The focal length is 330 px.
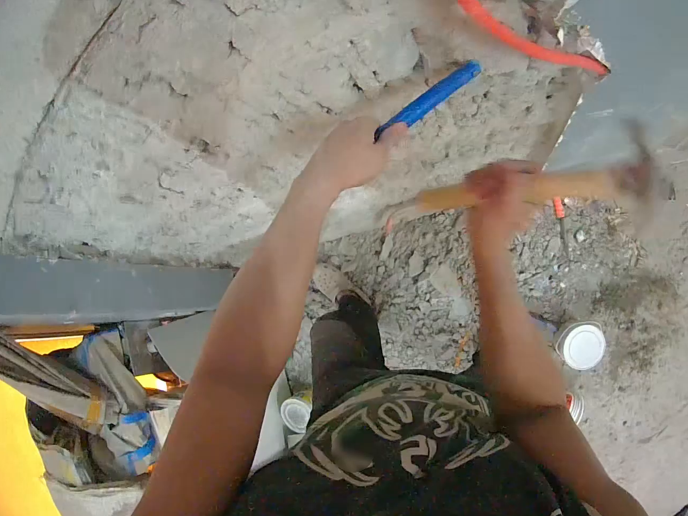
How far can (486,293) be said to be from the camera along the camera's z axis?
0.358m

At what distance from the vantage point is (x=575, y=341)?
37.16 inches

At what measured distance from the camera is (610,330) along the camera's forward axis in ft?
3.423

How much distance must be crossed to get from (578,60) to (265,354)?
61.4 cm

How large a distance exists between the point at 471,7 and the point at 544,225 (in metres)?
1.126

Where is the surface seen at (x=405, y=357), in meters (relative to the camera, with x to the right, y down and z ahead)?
(0.264, 0.447, 1.404)

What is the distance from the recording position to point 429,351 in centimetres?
135.2

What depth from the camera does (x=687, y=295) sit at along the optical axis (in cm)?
87.8

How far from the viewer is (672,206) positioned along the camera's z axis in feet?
3.024

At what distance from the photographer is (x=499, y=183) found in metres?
0.336

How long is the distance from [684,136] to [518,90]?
1190 millimetres

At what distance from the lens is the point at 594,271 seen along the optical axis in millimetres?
1069

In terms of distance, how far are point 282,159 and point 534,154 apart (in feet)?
2.363

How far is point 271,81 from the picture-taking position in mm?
416

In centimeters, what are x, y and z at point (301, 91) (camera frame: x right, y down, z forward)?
(-7.6, -25.1, 45.3)

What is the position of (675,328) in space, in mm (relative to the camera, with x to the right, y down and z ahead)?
(1499, 352, 896)
